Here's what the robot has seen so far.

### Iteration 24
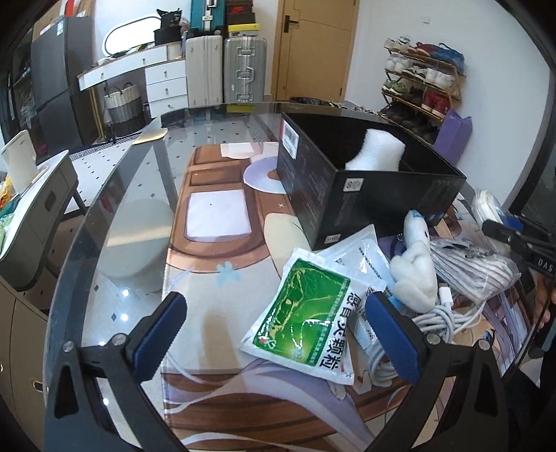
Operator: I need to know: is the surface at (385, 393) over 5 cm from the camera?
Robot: yes
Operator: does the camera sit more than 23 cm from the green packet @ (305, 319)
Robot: no
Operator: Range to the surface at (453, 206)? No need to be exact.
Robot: roughly 25 cm

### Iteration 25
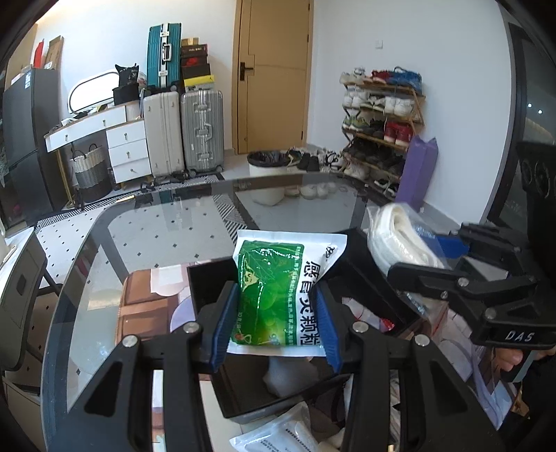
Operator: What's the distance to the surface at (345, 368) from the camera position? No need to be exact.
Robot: roughly 6 cm
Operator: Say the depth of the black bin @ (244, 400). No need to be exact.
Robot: roughly 13 cm
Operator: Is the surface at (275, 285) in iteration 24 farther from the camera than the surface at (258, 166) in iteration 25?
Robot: no
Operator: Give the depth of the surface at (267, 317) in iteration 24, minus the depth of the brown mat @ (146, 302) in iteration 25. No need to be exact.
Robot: -8 cm
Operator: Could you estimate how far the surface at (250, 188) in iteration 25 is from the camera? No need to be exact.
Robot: roughly 50 cm
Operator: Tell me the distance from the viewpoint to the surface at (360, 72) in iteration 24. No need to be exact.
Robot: roughly 181 cm
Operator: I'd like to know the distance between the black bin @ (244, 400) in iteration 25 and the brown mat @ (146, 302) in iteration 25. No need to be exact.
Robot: roughly 15 cm
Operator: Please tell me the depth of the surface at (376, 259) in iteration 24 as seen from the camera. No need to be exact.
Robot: roughly 15 cm
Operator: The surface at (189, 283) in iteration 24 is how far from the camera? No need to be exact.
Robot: roughly 14 cm
